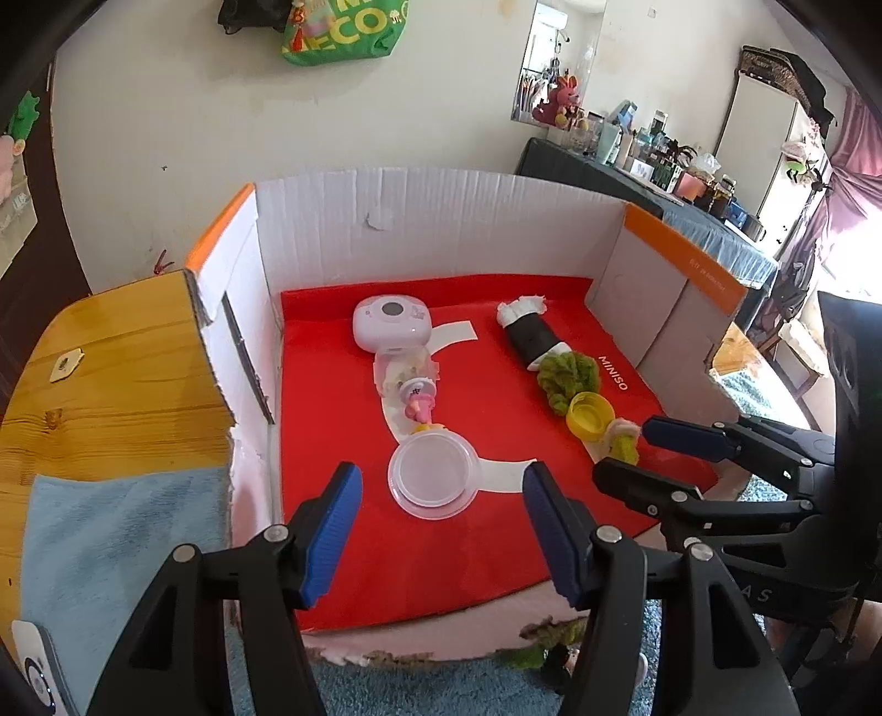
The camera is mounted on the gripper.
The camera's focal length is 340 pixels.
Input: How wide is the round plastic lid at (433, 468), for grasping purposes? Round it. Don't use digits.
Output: Four centimetres.
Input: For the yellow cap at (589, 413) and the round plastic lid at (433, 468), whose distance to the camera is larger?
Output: The yellow cap.
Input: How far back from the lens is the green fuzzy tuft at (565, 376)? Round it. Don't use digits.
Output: Twenty centimetres.
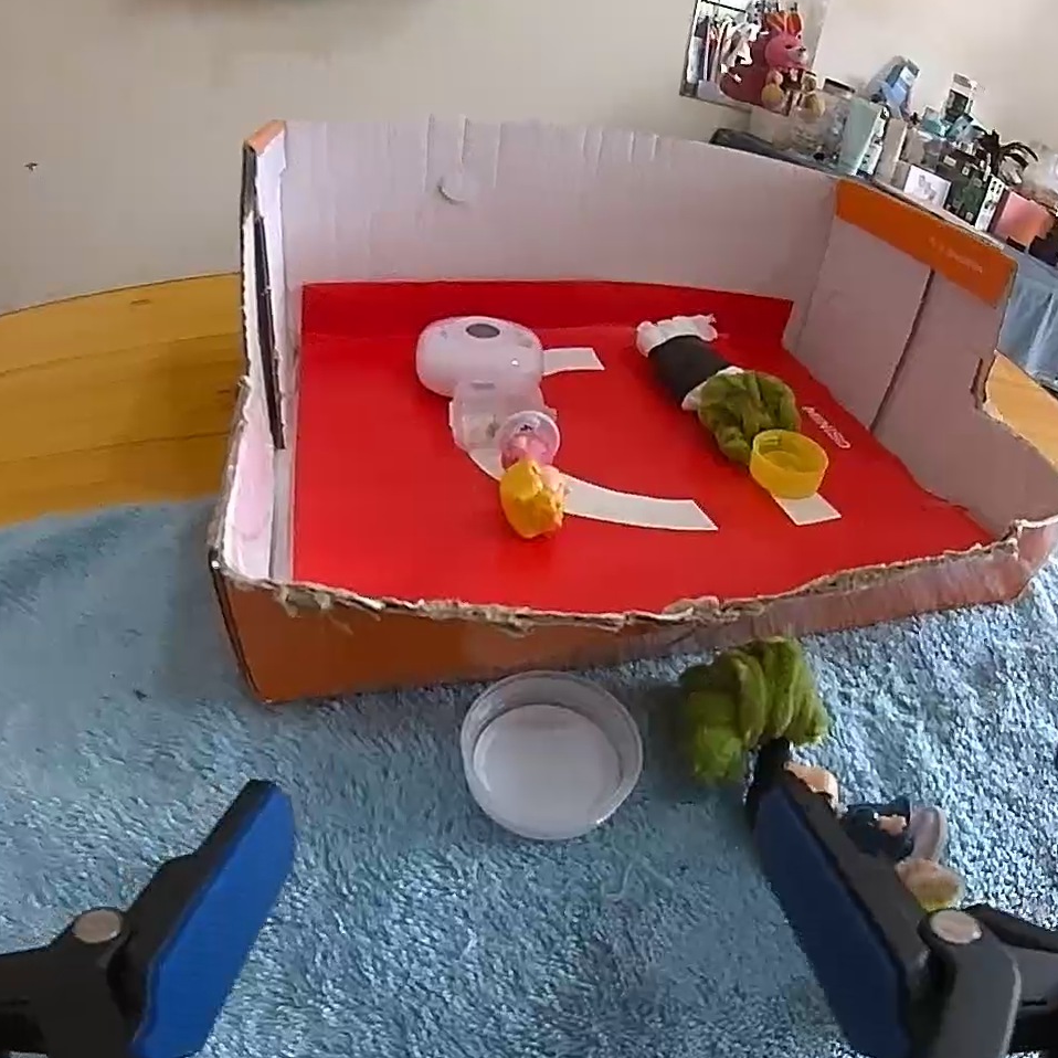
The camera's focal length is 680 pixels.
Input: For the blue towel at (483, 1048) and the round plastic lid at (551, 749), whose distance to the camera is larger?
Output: The round plastic lid.
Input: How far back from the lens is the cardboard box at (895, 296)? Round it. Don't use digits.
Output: Twenty-six centimetres.
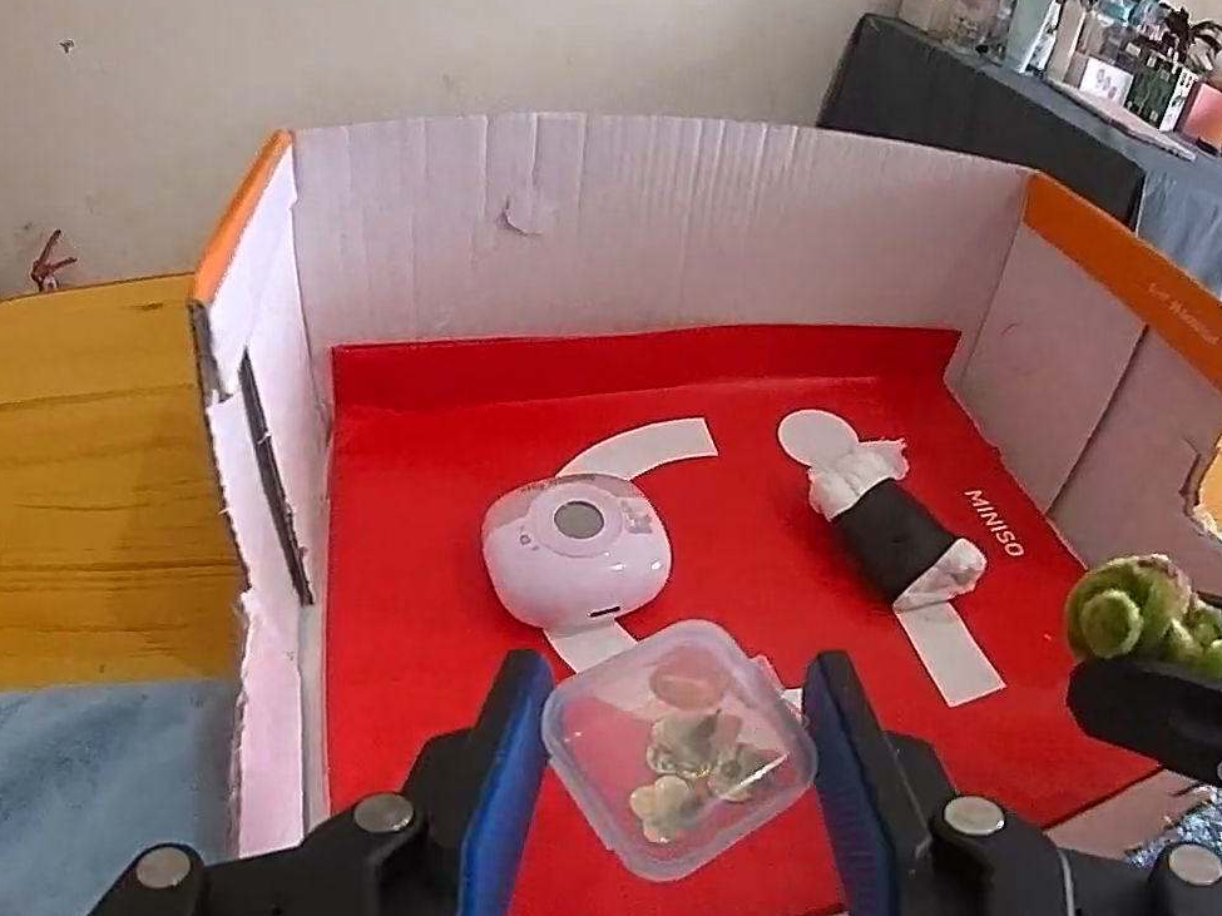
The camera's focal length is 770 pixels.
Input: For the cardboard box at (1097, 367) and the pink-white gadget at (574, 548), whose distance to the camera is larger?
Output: The cardboard box.
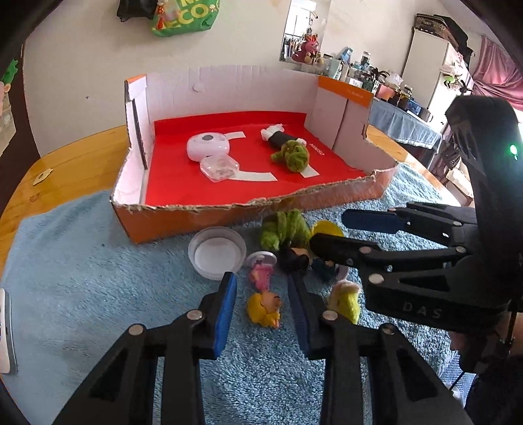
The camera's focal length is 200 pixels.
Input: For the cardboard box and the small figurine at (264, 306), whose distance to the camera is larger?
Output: The cardboard box.
